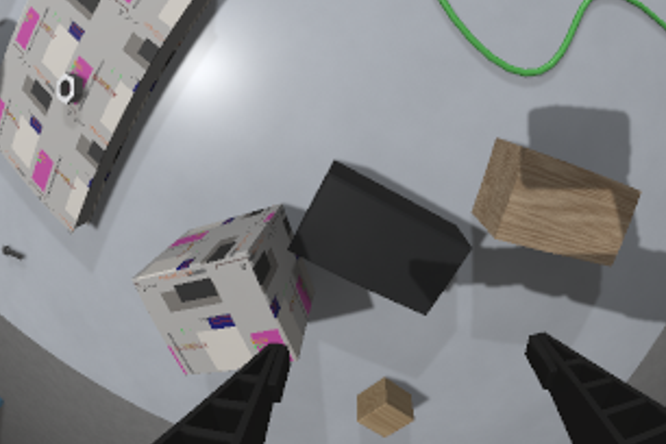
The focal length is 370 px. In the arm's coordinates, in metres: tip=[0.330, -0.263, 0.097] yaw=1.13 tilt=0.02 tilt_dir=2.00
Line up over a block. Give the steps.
Block: at (379, 240)
Going straight down, the gripper lands at: (391, 238)
Gap right in the picture ≈ -0.005 m
Gap up in the picture ≈ 0.000 m
Picture right, in the arm's axes = (cos(yaw), sin(yaw)) = (cos(1.13), sin(1.13)) = (0.427, 0.904)
Picture up, in the arm's axes = (-sin(yaw), cos(yaw)) = (-0.904, 0.427)
Move = gap right × picture right + gap up × picture up = -0.005 × (0.427, 0.904) + 0.000 × (-0.904, 0.427) = (-0.002, -0.005) m
Goal = tip + move = (0.330, -0.263) + (-0.002, -0.005) = (0.328, -0.268) m
Length of the move = √((-0.002)² + (-0.005)²) = 0.005 m
Lined up before moving (within 0.02 m)? 0.005 < 0.02, so yes
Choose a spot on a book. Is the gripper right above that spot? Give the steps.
Book: at (101, 38)
Going straight down, the gripper lands at: (391, 238)
Gap right in the picture ≈ -0.161 m
Gap up in the picture ≈ 0.110 m
Picture right, in the arm's axes = (cos(yaw), sin(yaw)) = (cos(1.13), sin(1.13)) = (0.427, 0.904)
Picture up, in the arm's axes = (-sin(yaw), cos(yaw)) = (-0.904, 0.427)
Move = gap right × picture right + gap up × picture up = -0.161 × (0.427, 0.904) + 0.110 × (-0.904, 0.427) = (-0.168, -0.099) m
Goal = tip + move = (0.330, -0.263) + (-0.168, -0.099) = (0.162, -0.362) m
Length of the move = √((-0.168)² + (-0.099)²) = 0.195 m
Lined up (within 0.02 m)? 0.195 ≥ 0.02, so no
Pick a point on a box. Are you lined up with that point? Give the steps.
Box: at (229, 292)
Going straight down, the gripper lands at: (391, 238)
Gap right in the picture ≈ -0.069 m
Gap up in the picture ≈ -0.011 m
Picture right, in the arm's axes = (cos(yaw), sin(yaw)) = (cos(1.13), sin(1.13)) = (0.427, 0.904)
Picture up, in the arm's axes = (-sin(yaw), cos(yaw)) = (-0.904, 0.427)
Move = gap right × picture right + gap up × picture up = -0.069 × (0.427, 0.904) + (-0.011) × (-0.904, 0.427) = (-0.020, -0.067) m
Goal = tip + move = (0.330, -0.263) + (-0.020, -0.067) = (0.310, -0.330) m
Length of the move = √((-0.020)² + (-0.067)²) = 0.070 m
Lined up (within 0.02 m)? 0.070 ≥ 0.02, so no
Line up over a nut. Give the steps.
Nut: at (64, 88)
Going straight down, the gripper lands at: (391, 238)
Gap right in the picture ≈ -0.190 m
Gap up in the picture ≈ 0.084 m
Picture right, in the arm's axes = (cos(yaw), sin(yaw)) = (cos(1.13), sin(1.13)) = (0.427, 0.904)
Picture up, in the arm's axes = (-sin(yaw), cos(yaw)) = (-0.904, 0.427)
Move = gap right × picture right + gap up × picture up = -0.190 × (0.427, 0.904) + 0.084 × (-0.904, 0.427) = (-0.157, -0.136) m
Goal = tip + move = (0.330, -0.263) + (-0.157, -0.136) = (0.173, -0.399) m
Length of the move = √((-0.157)² + (-0.136)²) = 0.208 m
Lined up before moving (within 0.02 m)? 0.208 ≥ 0.02, so no
